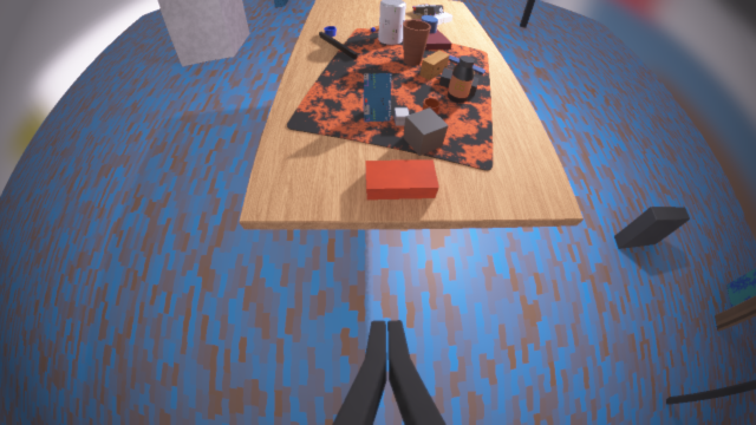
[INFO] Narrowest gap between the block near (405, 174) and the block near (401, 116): 0.11 m
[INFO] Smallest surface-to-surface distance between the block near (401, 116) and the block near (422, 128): 0.02 m
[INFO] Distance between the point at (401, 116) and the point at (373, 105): 0.05 m
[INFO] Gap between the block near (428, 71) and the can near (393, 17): 0.13 m
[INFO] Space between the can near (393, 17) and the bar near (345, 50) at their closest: 0.10 m
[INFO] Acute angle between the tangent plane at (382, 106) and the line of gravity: 20 deg
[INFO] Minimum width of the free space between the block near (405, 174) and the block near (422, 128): 0.03 m
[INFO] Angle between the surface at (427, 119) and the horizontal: 0 deg
